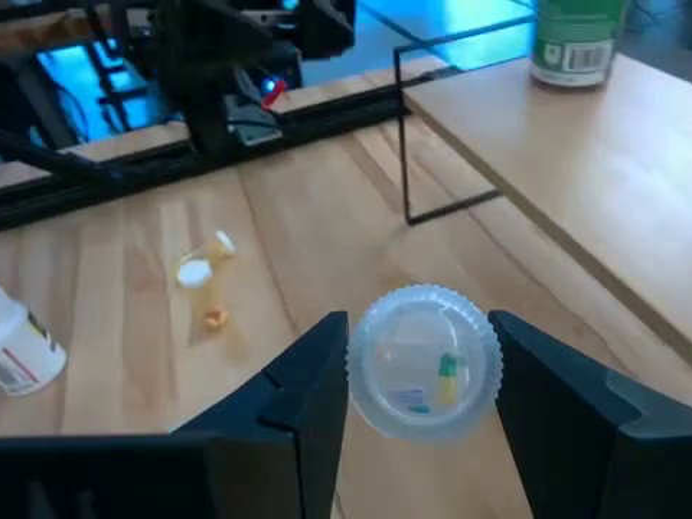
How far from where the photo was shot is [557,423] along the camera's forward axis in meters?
0.074

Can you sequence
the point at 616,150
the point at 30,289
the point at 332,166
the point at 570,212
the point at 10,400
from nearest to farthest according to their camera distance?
the point at 570,212 < the point at 616,150 < the point at 10,400 < the point at 30,289 < the point at 332,166

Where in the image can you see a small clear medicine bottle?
(423, 359)

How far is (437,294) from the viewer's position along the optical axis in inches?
3.81

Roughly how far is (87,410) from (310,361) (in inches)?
14.85

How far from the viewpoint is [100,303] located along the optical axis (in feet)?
1.555

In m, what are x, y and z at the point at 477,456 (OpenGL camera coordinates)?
(0.088, -0.131, -0.305)

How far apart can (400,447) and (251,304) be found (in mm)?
195

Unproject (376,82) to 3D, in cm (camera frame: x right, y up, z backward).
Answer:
(5.2, 28.8, -75.4)

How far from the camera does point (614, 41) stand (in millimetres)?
317

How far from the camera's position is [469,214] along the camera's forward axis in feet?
1.599

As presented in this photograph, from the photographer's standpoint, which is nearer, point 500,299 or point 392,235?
point 500,299

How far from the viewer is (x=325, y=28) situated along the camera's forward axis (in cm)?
33.8

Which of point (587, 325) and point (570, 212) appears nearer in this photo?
point (570, 212)

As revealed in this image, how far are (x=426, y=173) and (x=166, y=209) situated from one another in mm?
315

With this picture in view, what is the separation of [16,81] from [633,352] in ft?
5.966

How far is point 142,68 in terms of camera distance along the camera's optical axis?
320 mm

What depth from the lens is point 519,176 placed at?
279mm
